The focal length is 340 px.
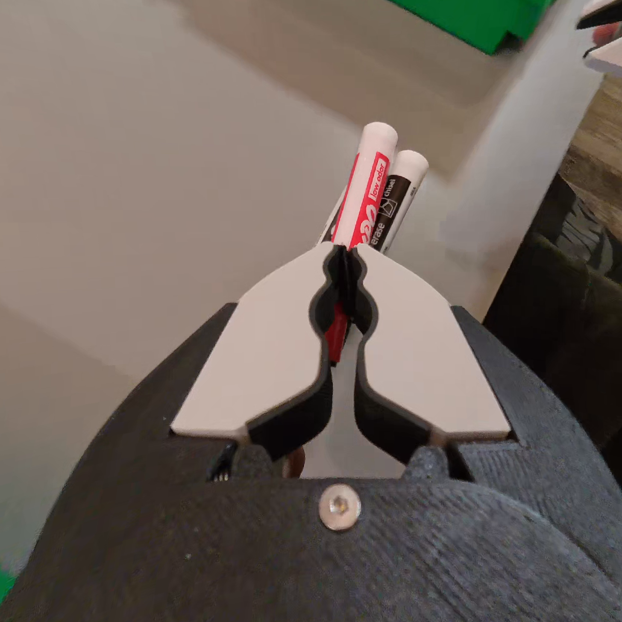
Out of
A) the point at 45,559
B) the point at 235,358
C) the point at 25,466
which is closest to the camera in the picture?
the point at 45,559

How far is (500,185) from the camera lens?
9.15 inches

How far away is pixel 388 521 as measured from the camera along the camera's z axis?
0.168 feet

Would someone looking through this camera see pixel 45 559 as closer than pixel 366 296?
Yes

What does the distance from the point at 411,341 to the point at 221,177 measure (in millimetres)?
196

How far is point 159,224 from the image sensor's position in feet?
0.73

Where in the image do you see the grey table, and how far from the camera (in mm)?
[113, 84], 246 mm

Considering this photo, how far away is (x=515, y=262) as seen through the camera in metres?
0.29

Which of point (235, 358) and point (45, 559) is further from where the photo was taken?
point (235, 358)

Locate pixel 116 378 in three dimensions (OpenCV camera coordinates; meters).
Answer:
(-0.100, 0.033, 0.200)

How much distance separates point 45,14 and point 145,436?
356 mm

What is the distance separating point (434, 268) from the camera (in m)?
0.22

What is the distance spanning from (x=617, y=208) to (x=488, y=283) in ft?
4.15

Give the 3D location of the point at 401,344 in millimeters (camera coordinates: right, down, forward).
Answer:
(22, 8, 82)

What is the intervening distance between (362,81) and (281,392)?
273mm

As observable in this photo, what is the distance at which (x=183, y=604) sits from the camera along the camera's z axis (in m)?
0.05

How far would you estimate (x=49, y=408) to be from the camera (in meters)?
0.20

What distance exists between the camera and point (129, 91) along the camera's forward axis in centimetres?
24.5
